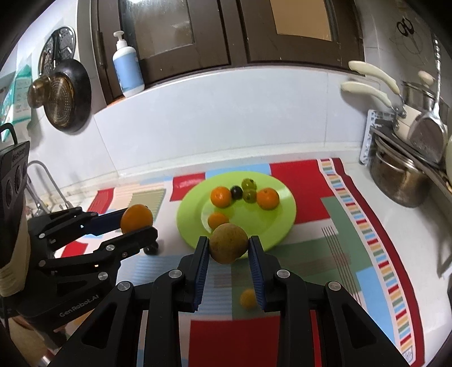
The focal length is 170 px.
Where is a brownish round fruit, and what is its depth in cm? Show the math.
Pixel: (228, 245)
Edges: (214, 230), (240, 256)
Size in the image = sqrt((240 - 214)^2 + (256 - 230)^2) = 37 px
Physical size: about 2.4 cm
Depth = focal length * physical size / size in the image = 170 * 2.4 / 37 = 11.0 cm
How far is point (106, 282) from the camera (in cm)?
7.2
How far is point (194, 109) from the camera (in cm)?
34.2
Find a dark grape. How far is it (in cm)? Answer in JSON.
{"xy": [236, 192], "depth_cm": 33.7}
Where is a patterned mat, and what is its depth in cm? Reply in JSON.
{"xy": [352, 254], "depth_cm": 21.3}
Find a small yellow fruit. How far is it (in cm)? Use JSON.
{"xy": [248, 298], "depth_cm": 18.2}
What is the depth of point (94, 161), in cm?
40.9
